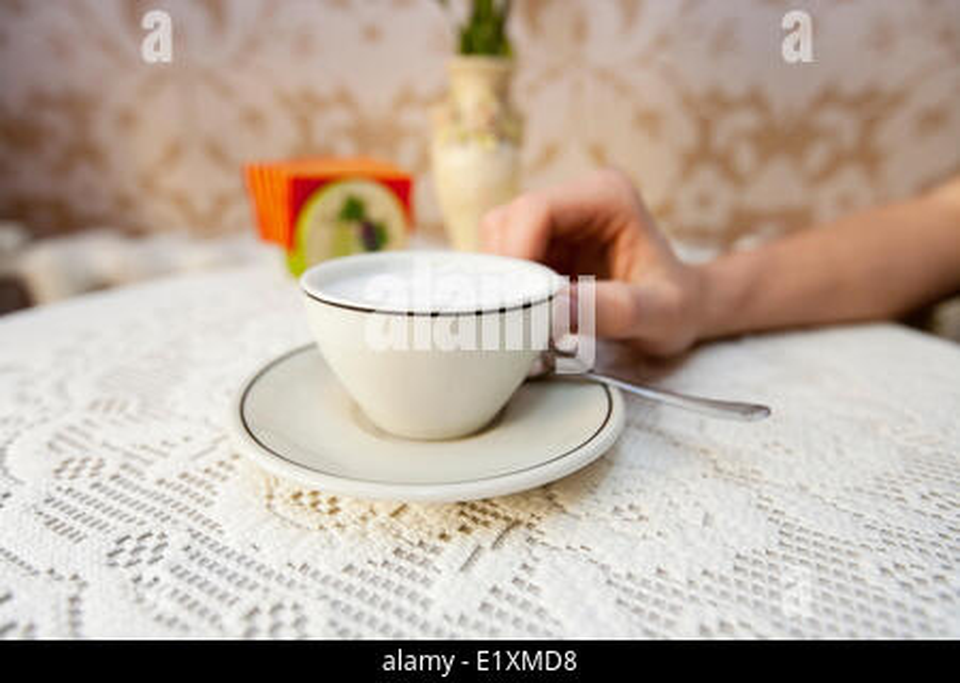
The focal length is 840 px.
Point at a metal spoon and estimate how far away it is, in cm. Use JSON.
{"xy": [660, 393], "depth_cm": 35.3}
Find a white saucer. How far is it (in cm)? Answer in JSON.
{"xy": [414, 470], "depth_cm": 29.3}
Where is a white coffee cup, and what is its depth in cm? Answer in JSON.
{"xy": [429, 334], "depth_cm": 29.4}
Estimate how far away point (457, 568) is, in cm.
26.5
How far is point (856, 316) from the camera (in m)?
0.50
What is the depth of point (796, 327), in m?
0.50
